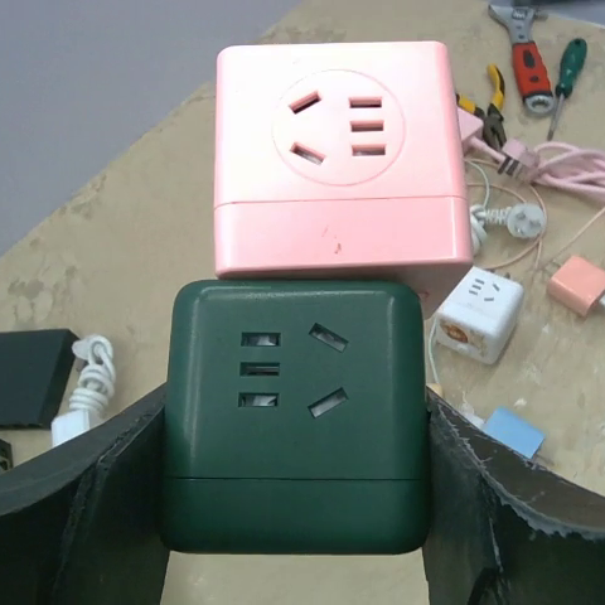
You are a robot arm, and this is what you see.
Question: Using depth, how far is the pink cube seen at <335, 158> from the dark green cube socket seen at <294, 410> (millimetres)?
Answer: Roughly 57 mm in a straight line.

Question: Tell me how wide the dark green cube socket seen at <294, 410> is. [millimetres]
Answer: About 54 mm, judging by the image.

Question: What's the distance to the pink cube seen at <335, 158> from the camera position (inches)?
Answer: Somewhere near 4.9 in.

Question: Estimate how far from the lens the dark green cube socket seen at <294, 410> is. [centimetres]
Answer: About 11.0 cm.

